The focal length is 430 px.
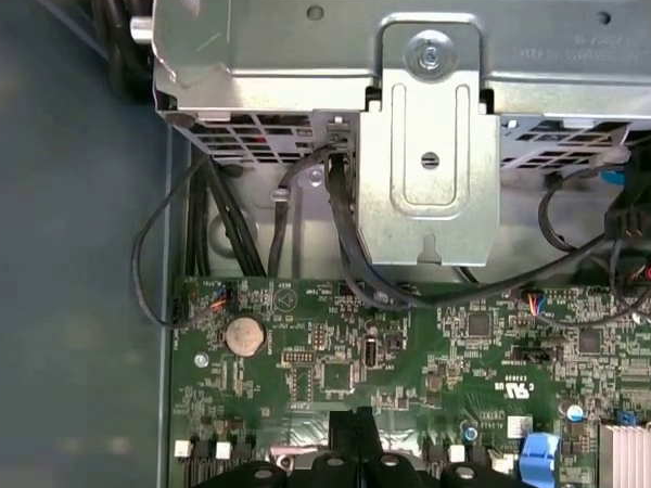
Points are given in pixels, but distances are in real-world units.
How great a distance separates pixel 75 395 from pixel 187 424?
89 millimetres

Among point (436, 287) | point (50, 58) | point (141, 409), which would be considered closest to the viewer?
point (50, 58)

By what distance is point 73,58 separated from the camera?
0.476 feet

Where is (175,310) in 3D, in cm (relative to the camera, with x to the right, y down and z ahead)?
(-7.7, 3.4, 22.1)

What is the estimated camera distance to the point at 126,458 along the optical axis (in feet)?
0.61

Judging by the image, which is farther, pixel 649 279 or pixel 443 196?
pixel 649 279

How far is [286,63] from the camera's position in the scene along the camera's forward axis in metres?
0.15

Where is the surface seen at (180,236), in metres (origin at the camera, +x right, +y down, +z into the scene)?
(-0.081, -0.004, 0.242)

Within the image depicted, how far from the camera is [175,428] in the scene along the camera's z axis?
0.742 ft

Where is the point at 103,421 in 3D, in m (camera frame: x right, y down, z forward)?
(-0.088, 0.070, 0.168)

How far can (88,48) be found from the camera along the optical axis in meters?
0.15

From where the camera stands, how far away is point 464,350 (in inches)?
8.83

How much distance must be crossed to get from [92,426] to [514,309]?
201 millimetres

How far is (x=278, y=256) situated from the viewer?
0.798 feet

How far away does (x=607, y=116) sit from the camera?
0.15 meters

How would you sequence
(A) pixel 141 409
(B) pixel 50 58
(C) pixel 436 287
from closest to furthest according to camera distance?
1. (B) pixel 50 58
2. (A) pixel 141 409
3. (C) pixel 436 287

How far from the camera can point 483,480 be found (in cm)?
9.9

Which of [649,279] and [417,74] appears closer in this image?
[417,74]

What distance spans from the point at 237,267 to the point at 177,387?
0.235 ft

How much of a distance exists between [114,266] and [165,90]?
0.241 feet

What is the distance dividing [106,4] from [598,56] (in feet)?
0.54

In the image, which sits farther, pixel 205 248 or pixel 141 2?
pixel 205 248

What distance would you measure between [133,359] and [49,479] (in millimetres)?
61
